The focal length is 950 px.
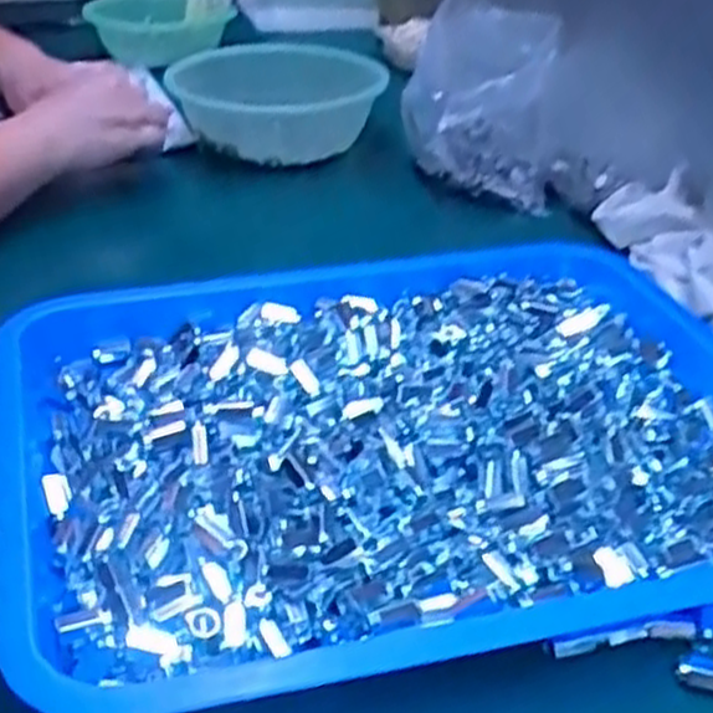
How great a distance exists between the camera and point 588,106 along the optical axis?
77.4cm

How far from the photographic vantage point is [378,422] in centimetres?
47.3

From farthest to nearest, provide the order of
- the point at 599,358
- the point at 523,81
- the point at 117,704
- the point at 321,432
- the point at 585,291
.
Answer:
the point at 523,81
the point at 585,291
the point at 599,358
the point at 321,432
the point at 117,704

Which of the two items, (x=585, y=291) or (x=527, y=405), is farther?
(x=585, y=291)

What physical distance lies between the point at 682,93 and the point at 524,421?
42.0 centimetres

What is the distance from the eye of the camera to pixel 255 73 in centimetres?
93.7

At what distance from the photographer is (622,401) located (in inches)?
19.27

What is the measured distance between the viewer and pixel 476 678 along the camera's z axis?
36.6cm

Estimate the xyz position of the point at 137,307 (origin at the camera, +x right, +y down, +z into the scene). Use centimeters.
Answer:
(-12.7, -2.8, 54.9)

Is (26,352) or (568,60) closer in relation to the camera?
(26,352)

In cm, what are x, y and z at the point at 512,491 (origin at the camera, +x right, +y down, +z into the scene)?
(7.1, 6.2, 43.3)

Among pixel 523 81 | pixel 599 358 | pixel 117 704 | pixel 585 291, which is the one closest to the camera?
pixel 117 704

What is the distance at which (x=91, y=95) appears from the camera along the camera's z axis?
0.718m

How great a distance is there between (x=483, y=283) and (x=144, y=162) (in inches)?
13.93

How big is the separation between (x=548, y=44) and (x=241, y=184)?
0.273 metres

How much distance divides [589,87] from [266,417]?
45.0 centimetres

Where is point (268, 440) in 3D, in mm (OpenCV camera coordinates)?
(-42, 40, 451)

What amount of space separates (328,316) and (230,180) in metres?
0.345

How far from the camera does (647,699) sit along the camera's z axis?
0.364 metres

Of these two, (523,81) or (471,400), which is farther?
(523,81)

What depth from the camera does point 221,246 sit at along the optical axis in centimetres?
84.0

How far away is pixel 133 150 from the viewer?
76.9 centimetres

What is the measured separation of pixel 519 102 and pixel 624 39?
3.44 inches
